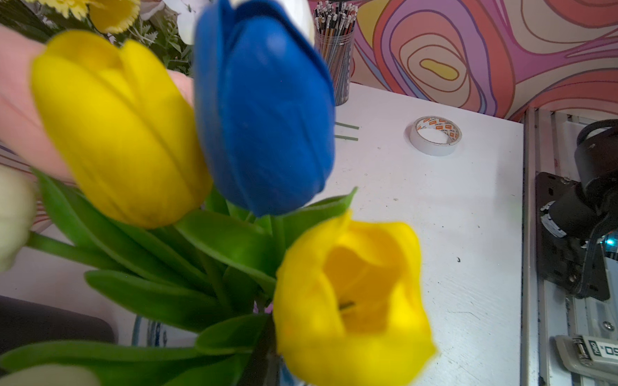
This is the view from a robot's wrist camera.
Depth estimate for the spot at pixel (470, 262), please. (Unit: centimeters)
34.3 centimeters, roughly.
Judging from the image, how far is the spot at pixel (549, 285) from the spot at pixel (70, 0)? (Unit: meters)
~0.524 meters
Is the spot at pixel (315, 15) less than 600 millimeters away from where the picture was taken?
Yep.
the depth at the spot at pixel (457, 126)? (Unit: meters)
Roughly 0.479 meters from the viewpoint.
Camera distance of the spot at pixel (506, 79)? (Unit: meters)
Somewhere near 0.533 meters.
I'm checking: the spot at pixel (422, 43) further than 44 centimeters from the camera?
Yep.
